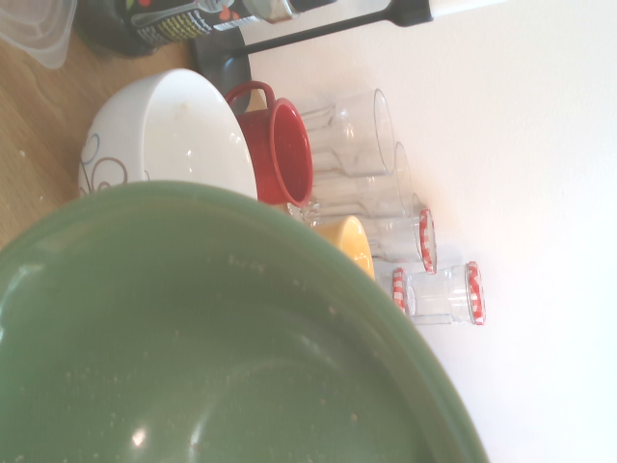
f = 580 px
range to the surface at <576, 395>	74.2 cm.
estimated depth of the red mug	50.0 cm.
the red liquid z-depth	Not in view.
